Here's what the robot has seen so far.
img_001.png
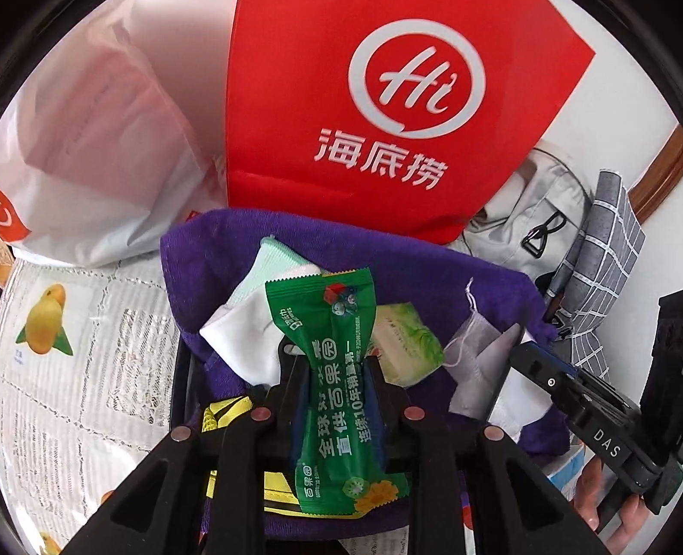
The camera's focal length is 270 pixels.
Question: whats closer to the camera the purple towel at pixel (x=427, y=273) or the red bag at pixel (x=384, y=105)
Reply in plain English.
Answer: That's the red bag.

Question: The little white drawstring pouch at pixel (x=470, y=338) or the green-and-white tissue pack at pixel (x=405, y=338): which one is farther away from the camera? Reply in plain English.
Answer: The little white drawstring pouch is more distant.

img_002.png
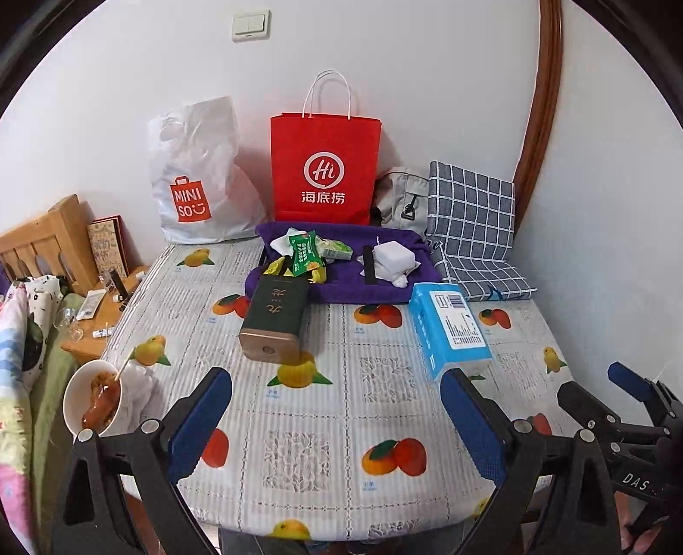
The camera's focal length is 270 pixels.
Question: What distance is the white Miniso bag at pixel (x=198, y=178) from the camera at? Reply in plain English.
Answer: It's about 42.5 cm away.

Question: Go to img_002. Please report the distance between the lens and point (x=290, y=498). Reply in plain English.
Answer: 21.4 cm.

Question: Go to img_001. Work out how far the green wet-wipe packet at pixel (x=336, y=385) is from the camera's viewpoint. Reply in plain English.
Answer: 10.8 cm.

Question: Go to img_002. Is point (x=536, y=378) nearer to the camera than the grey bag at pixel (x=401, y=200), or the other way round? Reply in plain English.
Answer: The closer one is point (x=536, y=378).

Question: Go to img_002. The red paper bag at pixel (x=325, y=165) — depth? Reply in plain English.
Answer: Somewhere near 52.6 cm.

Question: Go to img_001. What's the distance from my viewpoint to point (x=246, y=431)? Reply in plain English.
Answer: Somewhere near 6.6 cm.

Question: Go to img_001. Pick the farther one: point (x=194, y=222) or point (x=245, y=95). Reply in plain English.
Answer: Point (x=194, y=222), I'd say.

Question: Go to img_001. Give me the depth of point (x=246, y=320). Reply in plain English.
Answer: Depth: 13.9 cm.

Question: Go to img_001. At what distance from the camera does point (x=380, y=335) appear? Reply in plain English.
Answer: It's about 14.9 cm away.

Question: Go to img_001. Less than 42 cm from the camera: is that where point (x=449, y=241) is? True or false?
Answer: true

